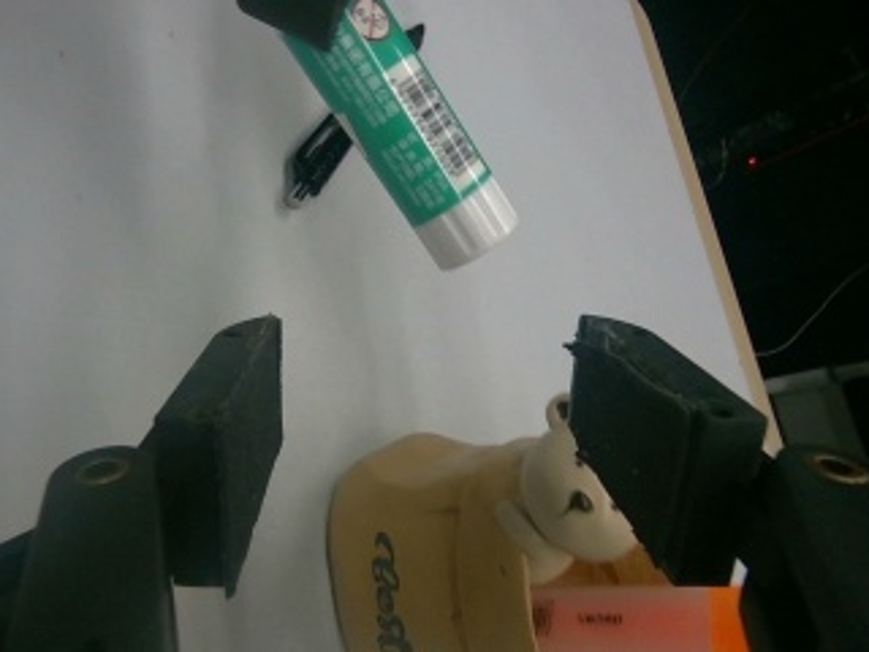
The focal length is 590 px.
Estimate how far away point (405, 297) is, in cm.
24.0
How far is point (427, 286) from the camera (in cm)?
25.0
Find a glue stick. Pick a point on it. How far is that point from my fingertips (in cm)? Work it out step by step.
Where the fingertips would meet: pixel (420, 359), depth ~ 11.2 cm
Glue stick: pixel (373, 80), depth ~ 13.4 cm
Ahead = object depth - fingertip depth = 13.4 - 11.2 = 2.2 cm
Right of the fingertips ~ -0.9 cm
Down from the fingertips ~ -6.2 cm
Straight-line distance = sqrt(ahead**2 + right**2 + down**2) = sqrt(2.2**2 + (-0.9)**2 + (-6.2)**2) = 6.6 cm
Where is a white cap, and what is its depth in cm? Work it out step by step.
Pixel: (476, 224)
Edges: (430, 254), (506, 202)
Span in the image = sqrt((506 - 430)**2 + (254 - 202)**2) = 92 px
Physical span ~ 2.3 cm
Distance = focal length * physical span / span in the image = 590 * 2.3 / 92 = 14.8 cm
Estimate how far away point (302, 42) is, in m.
0.13
